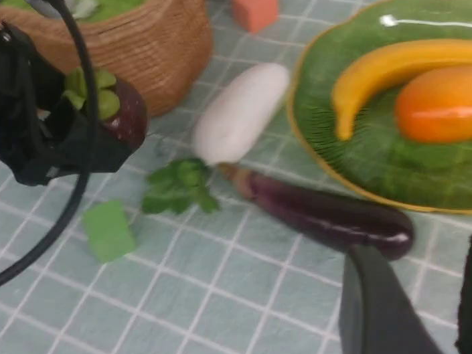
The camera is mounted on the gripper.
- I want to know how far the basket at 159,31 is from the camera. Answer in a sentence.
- The basket at 159,31 appears at a camera distance of 21.5 in.
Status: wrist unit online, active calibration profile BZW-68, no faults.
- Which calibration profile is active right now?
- The active calibration profile is BZW-68.
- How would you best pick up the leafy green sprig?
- Pinch it gently by the stem
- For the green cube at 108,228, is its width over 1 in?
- yes
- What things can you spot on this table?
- Eggplant, banana, green plate, basket, cubes, leafy sprig
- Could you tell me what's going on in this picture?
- Black gripper parts reach over a pale tiled-pattern surface holding fruit and vegetables, a couple of cubes, a green plate and a brown basket.
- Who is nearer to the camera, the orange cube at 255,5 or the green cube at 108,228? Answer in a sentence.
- Depth-wise, of the orange cube at 255,5 and the green cube at 108,228, the nearer is the green cube.
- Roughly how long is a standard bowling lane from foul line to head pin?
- About 18 metres (60 feet)
